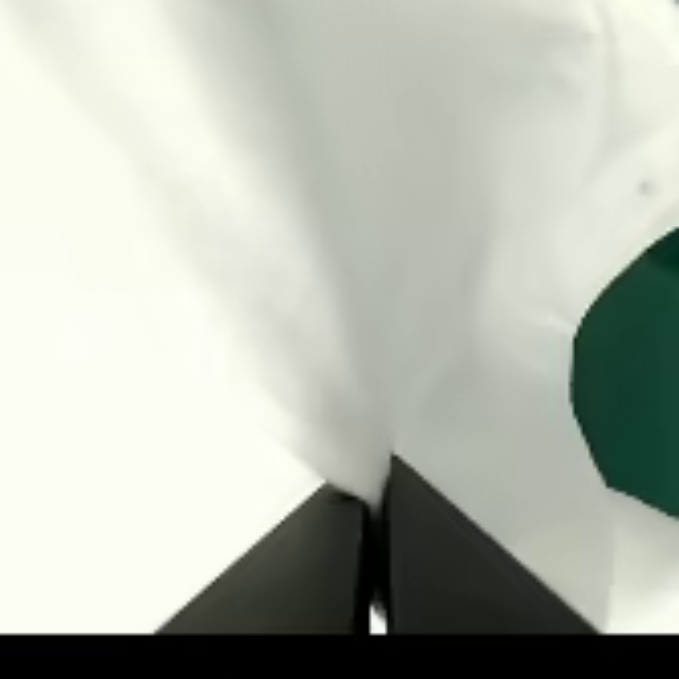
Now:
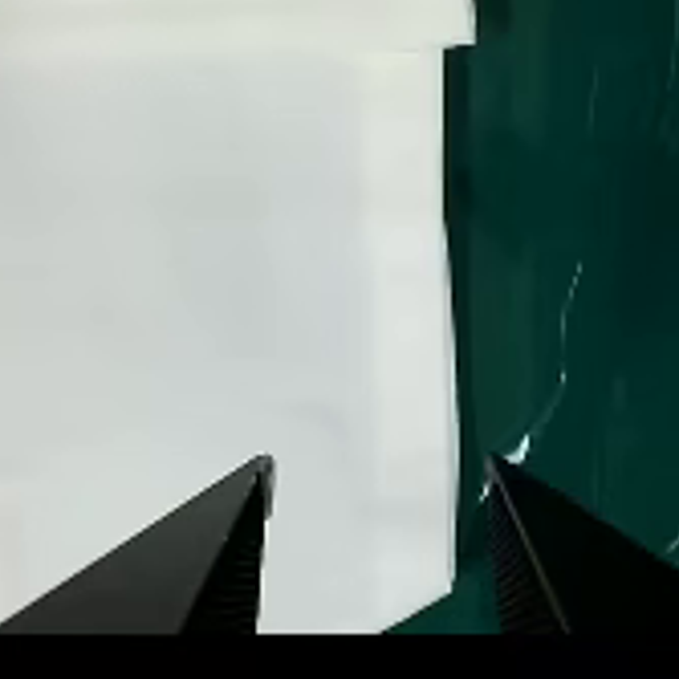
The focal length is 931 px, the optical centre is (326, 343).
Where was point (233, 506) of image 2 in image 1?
on the gripper
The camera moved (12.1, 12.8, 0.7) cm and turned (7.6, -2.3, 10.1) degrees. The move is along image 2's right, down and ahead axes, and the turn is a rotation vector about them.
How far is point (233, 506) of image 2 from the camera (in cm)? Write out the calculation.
Same point in image 1: it moves with the camera, so can't triangulate
Depth by eye ≈ 14.0 cm
